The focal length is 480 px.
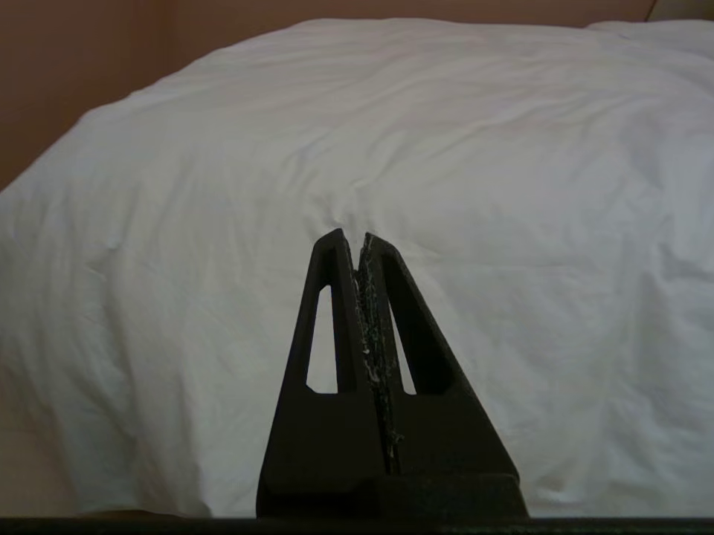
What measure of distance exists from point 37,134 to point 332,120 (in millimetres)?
1376

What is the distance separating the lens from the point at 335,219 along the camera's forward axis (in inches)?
18.69

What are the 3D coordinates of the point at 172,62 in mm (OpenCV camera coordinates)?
(-996, -1109, 2527)

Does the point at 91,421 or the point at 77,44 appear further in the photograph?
the point at 77,44

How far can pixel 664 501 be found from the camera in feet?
1.60

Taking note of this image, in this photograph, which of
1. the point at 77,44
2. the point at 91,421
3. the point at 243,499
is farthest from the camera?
the point at 77,44

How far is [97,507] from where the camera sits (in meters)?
0.59

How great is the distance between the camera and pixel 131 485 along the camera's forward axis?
58.3 centimetres

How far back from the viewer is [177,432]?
0.43 meters

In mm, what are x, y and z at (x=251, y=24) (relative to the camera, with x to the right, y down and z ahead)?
(-571, -1319, 2558)

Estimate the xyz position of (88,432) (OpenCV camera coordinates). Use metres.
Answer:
(-0.321, 0.198, 0.551)

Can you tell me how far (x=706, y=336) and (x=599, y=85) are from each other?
589 millimetres

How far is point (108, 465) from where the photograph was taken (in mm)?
568

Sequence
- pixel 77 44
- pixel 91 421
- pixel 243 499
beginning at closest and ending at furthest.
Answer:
pixel 243 499 < pixel 91 421 < pixel 77 44

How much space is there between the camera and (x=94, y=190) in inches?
19.74

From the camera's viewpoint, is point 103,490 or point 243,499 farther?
point 103,490

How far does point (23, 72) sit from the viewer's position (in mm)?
1402

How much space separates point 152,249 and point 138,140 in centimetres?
15.0

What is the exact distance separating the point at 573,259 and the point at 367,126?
27.9 cm

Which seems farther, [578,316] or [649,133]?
[649,133]

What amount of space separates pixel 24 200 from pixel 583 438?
26.23 inches

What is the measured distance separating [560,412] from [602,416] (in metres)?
0.06

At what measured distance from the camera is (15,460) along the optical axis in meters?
0.81
